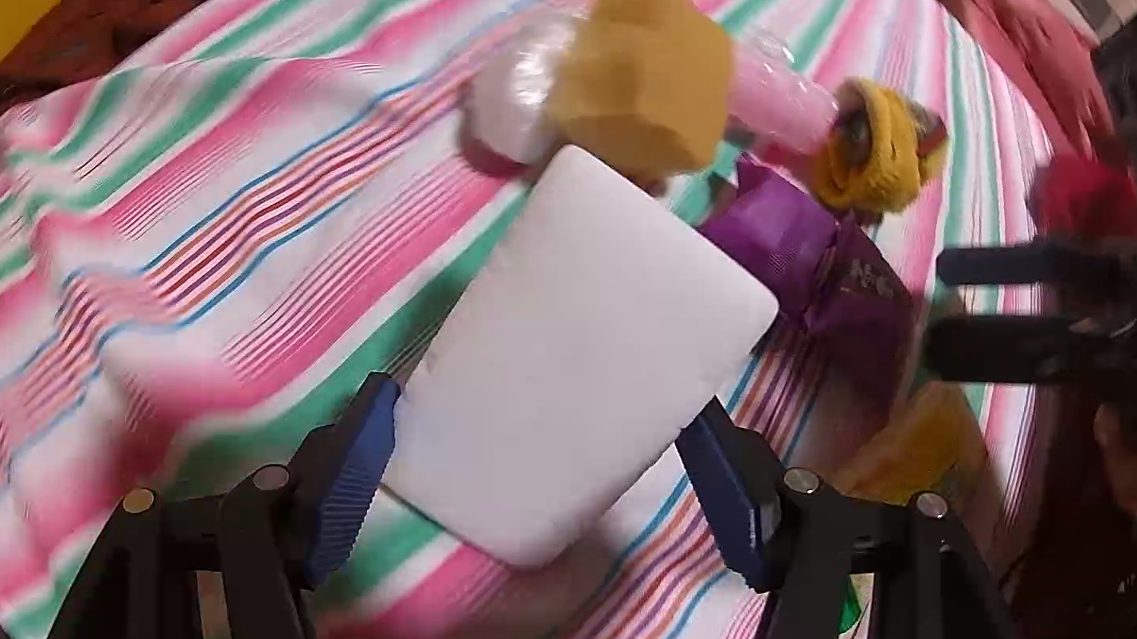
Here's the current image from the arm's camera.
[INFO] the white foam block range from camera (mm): 106
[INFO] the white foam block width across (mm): 58
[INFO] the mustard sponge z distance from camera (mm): 158
